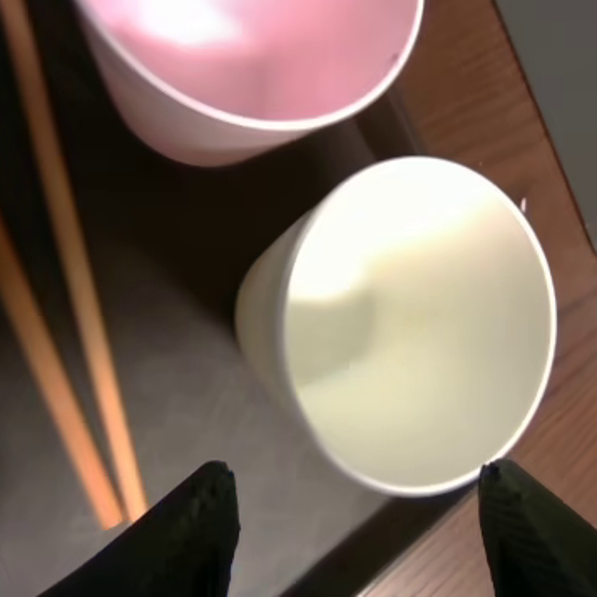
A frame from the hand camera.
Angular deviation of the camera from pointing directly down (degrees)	19
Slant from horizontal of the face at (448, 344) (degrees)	85
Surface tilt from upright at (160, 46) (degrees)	89
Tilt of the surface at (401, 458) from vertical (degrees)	9
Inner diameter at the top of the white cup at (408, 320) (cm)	7.1
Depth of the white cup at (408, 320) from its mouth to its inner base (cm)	8.1
